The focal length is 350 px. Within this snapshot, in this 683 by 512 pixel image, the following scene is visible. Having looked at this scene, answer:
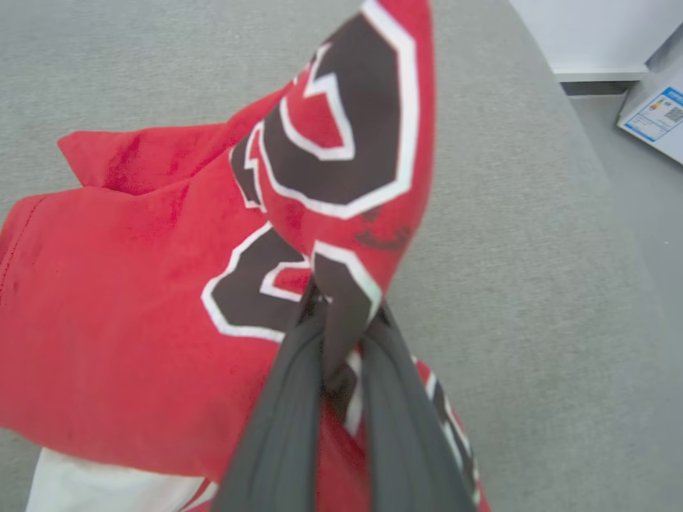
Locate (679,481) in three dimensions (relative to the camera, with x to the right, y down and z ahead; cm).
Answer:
(17.9, 12.0, 17.7)

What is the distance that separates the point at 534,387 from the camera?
18.8cm

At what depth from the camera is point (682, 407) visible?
19.0cm

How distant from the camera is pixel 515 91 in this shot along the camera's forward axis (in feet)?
0.849

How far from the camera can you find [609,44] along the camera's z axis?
620mm

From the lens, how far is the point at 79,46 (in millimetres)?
240

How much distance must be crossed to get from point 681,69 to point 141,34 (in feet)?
2.718

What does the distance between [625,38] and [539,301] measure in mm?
710

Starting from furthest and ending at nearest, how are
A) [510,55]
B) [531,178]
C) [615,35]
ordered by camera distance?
[615,35]
[510,55]
[531,178]

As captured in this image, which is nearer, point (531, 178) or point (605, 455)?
point (605, 455)

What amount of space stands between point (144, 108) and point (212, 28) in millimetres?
90

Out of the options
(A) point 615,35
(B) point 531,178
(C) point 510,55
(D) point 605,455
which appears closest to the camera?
(D) point 605,455

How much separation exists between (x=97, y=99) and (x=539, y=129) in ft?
0.984

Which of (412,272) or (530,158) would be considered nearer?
(412,272)

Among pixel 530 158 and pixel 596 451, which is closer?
pixel 596 451

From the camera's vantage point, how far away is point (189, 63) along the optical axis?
9.40 inches

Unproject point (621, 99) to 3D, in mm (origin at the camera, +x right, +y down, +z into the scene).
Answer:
(642, -360, 780)

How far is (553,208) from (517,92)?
98 mm

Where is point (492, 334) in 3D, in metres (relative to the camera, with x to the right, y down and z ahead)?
(0.084, 0.044, 0.194)

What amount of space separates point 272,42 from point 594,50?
2.221ft

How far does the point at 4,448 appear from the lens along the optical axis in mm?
154

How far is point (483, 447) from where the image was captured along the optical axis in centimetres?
17.8

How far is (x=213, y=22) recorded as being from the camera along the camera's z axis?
0.260m
